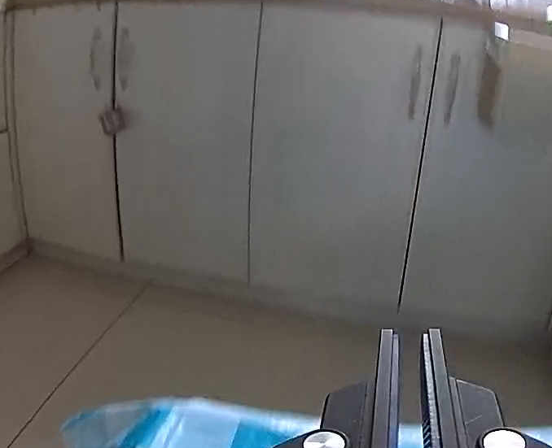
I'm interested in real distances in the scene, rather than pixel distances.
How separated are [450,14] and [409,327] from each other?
0.729m

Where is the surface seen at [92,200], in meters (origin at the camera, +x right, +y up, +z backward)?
(-0.499, 0.060, -1.287)

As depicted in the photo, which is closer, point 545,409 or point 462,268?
point 545,409

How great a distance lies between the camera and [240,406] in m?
0.967

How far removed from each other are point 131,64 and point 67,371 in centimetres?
69.9

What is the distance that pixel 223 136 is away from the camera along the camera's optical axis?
3.638 ft

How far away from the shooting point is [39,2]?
43.75 inches

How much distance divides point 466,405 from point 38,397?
1.075 m

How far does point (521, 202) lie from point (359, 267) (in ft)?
1.295

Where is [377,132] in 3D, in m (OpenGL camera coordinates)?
(0.205, 0.188, -1.004)

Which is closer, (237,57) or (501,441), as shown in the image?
(501,441)

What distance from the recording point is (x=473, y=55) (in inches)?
34.83

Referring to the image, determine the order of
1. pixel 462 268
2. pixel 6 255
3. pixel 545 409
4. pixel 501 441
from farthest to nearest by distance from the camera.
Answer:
pixel 6 255 > pixel 462 268 > pixel 545 409 > pixel 501 441

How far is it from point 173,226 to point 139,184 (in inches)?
5.28

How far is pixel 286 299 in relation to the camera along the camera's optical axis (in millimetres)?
1235

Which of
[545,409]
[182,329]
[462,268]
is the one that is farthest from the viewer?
[182,329]

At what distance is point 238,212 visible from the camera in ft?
3.845

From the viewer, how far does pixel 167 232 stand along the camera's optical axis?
1.257m

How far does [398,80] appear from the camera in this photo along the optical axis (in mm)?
950

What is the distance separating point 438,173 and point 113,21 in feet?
2.706

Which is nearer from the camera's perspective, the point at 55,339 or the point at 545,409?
the point at 545,409

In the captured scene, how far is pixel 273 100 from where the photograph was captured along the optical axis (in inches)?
41.12

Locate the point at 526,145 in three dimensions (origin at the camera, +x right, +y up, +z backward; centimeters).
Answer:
(50.1, 16.2, -91.6)
